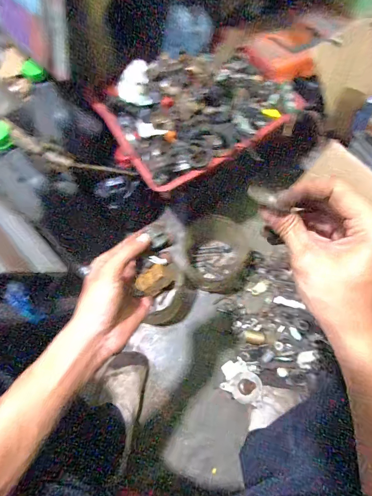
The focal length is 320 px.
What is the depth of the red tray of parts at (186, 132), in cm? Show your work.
Endpoints: (142, 178), (291, 82)
Actual size ≈ 31.1 cm
Apparent size = √((291 - 142)² + (178 - 82)²) = 177 px
Depth = focal length · actual size / apparent size = 320 · 31.1 / 177 = 56.2 cm
